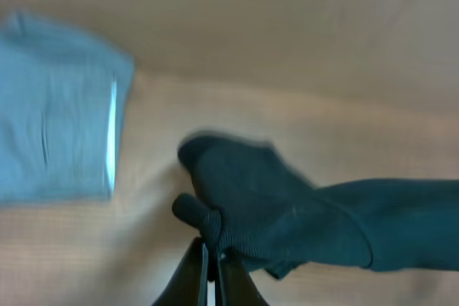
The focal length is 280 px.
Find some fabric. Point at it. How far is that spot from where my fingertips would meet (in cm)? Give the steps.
Where the fingertips would meet: pixel (211, 251), depth ≈ 9.5 cm
Fabric: pixel (41, 84), depth ≈ 46.6 cm
Forward = object depth - fingertip depth = 46.6 - 9.5 = 37.1 cm
Right of the fingertips ≈ -29.3 cm
Down from the fingertips ≈ -15.2 cm
Total distance = sqrt(forward^2 + right^2 + down^2) = sqrt(37.1^2 + (-29.3)^2 + (-15.2)^2) = 49.7 cm
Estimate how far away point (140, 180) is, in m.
0.516
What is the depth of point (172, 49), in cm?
54.7
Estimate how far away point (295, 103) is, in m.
0.661
